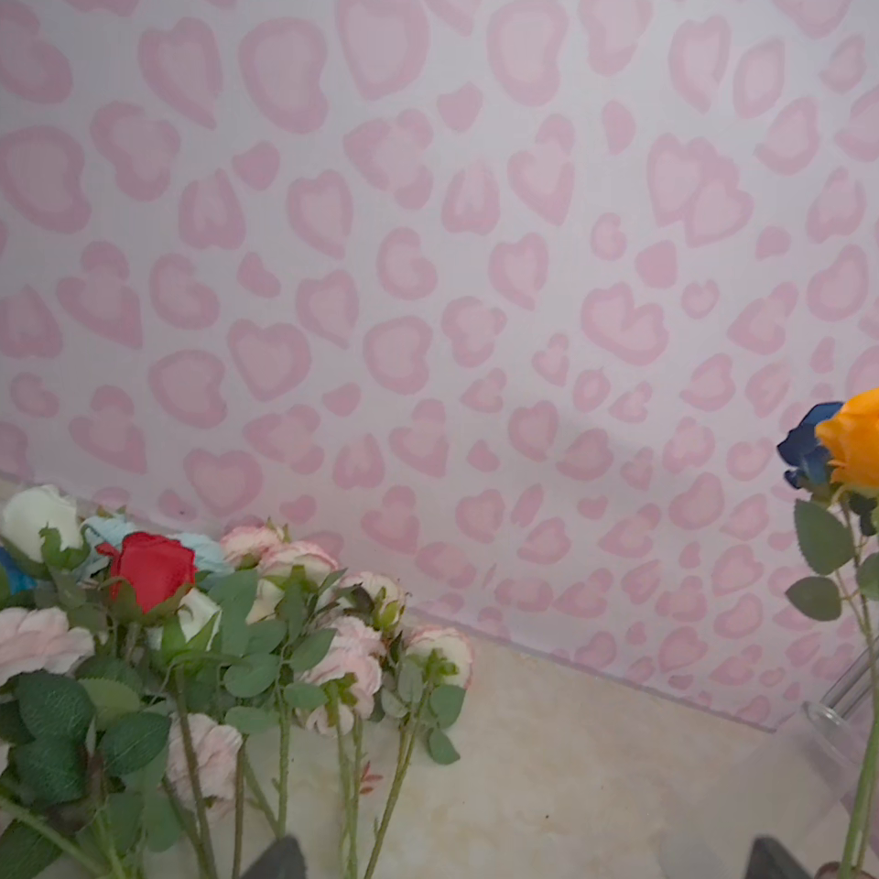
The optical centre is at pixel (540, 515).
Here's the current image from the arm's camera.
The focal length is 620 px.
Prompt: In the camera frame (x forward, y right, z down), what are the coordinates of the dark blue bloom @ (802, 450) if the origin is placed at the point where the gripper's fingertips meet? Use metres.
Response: (0.339, 0.200, -0.097)

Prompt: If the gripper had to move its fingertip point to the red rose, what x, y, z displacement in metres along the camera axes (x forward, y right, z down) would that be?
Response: (0.313, -0.244, -0.026)

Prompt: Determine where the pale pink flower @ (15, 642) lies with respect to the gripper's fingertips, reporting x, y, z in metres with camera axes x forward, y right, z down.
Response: (0.246, -0.278, 0.011)

